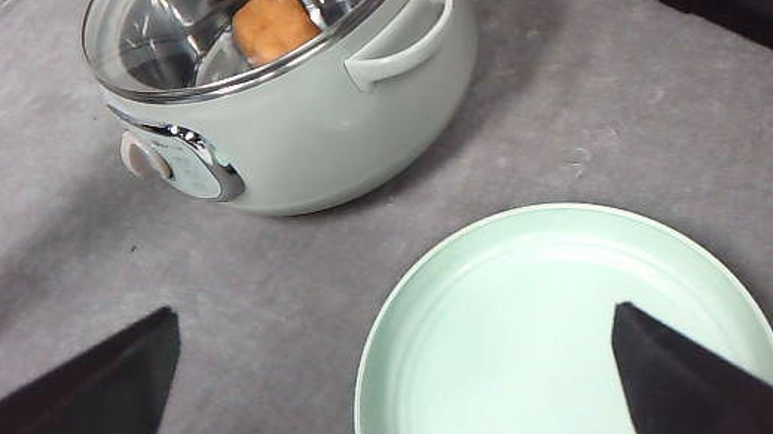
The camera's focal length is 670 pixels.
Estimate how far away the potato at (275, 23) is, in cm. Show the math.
True size ~ 5.1 cm
Edges: (240, 47), (303, 5)
Apparent size = sqrt((303 - 240)**2 + (47 - 5)**2) = 76 px
Distance = focal length * true size / apparent size = 670 * 5.1 / 76 = 45.0 cm
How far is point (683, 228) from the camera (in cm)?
36.9
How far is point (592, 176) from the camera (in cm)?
40.8
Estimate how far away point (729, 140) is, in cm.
39.2
